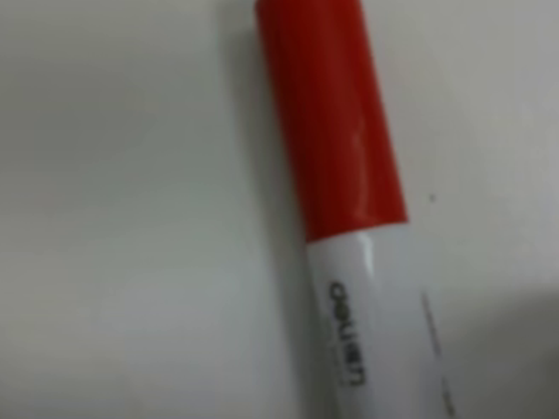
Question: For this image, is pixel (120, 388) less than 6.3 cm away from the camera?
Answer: No.

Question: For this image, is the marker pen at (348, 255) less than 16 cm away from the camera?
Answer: Yes.

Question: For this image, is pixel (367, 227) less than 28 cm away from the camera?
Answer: Yes.

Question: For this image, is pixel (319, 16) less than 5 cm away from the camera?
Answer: No.

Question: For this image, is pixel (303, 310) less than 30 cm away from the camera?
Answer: Yes.

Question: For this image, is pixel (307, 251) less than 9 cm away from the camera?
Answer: No.

